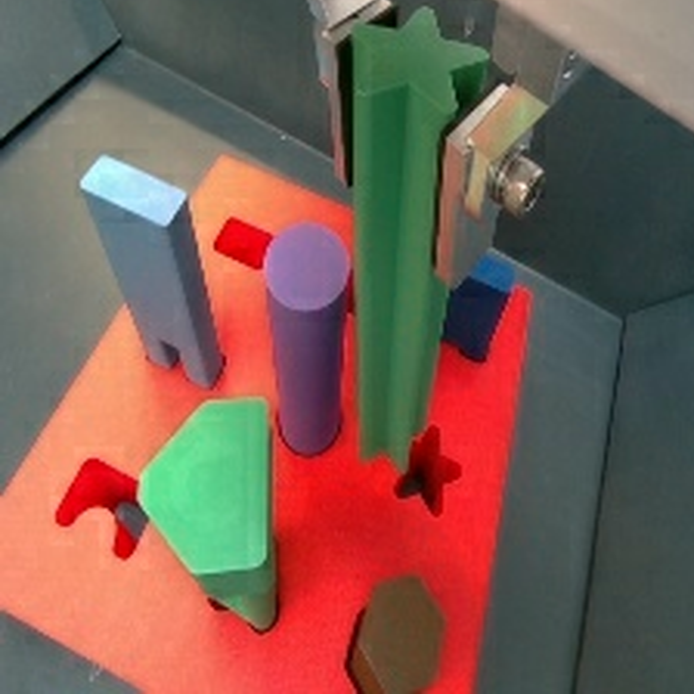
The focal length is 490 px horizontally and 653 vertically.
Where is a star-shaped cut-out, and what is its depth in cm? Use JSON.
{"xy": [429, 472], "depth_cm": 26.8}
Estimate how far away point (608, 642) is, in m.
0.262
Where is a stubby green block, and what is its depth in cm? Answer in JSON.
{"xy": [209, 491], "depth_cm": 14.2}
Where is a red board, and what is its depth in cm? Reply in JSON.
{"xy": [342, 531], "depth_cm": 24.0}
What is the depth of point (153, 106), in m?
0.428
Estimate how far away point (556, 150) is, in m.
0.347
